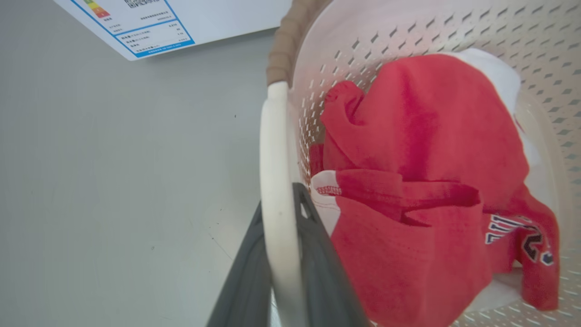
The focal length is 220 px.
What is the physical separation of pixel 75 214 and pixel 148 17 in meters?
0.237

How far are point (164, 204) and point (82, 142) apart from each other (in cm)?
13.4

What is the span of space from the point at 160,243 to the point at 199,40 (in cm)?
20.8

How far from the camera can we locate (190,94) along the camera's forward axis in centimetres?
25.0

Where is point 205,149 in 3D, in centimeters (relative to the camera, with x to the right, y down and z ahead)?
(-9.1, -0.8, 24.2)

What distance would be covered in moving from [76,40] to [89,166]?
171 millimetres

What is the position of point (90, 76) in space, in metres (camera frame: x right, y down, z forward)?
(-0.249, -0.100, 0.267)

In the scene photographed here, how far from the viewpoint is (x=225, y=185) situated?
23.5 centimetres

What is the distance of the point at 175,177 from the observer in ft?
0.788

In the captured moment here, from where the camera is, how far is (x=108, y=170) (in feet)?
0.813

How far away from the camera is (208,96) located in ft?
0.813

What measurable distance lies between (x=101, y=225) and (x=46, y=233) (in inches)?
3.05

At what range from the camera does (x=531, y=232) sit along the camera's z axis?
0.143 meters

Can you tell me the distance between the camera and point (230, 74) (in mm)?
246

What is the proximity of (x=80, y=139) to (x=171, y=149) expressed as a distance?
12.1 cm

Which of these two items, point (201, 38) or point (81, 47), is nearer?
point (201, 38)

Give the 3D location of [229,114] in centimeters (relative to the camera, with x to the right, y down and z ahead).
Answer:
(-6.4, -4.6, 24.3)

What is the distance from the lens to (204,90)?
0.249 m

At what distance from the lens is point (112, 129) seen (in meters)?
0.254
